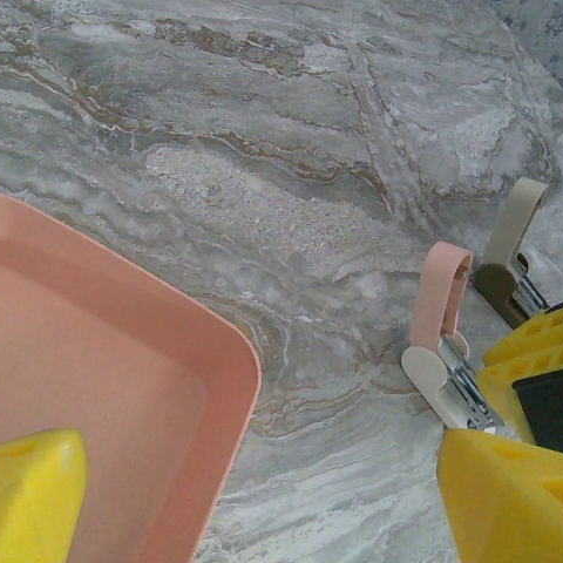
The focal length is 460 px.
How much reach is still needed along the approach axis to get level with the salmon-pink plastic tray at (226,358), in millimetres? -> 87
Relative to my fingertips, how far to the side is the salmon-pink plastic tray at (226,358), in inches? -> left 0.6
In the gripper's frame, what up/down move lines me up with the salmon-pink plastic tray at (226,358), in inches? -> down 1.5
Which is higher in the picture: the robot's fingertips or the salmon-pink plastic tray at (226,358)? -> the salmon-pink plastic tray at (226,358)
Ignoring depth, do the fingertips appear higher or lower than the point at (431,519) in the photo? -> higher
